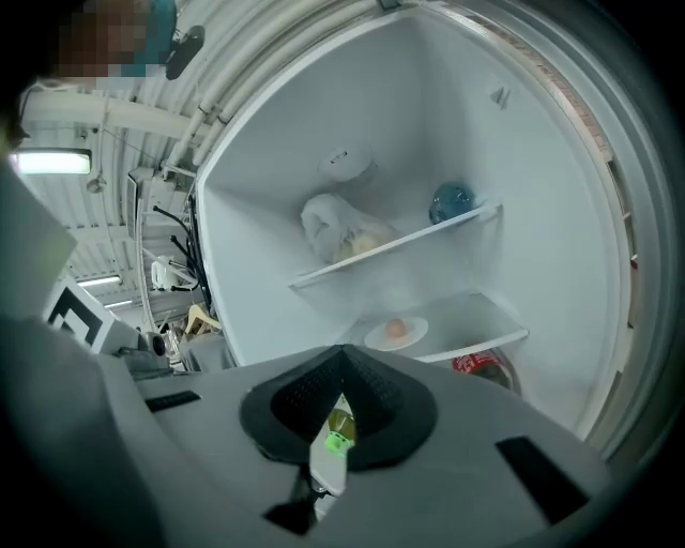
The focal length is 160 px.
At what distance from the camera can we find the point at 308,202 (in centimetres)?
36.1

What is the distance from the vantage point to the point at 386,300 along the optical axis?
21.18 inches

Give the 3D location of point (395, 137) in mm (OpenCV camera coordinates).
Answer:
(110, -278, 270)

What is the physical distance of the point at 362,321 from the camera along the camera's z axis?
1.865ft

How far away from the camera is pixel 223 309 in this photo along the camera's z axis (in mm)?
218

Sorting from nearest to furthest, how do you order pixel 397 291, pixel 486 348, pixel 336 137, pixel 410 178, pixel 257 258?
pixel 486 348 → pixel 336 137 → pixel 257 258 → pixel 410 178 → pixel 397 291

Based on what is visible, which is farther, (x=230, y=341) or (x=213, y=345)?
(x=213, y=345)

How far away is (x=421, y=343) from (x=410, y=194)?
1.336 ft

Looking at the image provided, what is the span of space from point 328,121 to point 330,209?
0.621ft

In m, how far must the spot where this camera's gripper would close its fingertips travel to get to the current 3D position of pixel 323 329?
0.311

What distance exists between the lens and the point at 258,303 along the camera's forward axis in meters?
0.272

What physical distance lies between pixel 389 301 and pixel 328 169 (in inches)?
17.07

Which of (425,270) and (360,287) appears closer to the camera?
(425,270)

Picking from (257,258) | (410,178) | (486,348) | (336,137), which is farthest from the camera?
(410,178)

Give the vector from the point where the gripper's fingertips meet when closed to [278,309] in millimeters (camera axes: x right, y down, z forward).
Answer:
(-120, 23, 199)

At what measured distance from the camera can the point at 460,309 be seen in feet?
1.161

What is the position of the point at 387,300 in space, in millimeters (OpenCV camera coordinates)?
(155, 97, 536)

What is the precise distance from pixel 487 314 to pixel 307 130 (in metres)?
0.485

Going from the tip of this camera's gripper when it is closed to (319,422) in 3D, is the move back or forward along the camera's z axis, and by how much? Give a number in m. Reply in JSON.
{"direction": "back", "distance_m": 0.024}

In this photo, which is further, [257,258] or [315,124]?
[257,258]

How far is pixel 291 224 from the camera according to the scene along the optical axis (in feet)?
1.381

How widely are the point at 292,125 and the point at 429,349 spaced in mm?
447

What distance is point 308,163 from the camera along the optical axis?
0.284 meters

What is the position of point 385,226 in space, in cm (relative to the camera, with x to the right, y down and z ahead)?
(12.1, -12.7, 43.6)

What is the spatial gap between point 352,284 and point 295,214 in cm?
30.7

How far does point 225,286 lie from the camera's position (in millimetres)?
229

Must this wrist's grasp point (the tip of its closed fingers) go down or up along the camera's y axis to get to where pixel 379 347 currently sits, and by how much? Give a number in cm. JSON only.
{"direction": "down", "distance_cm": 11.4}
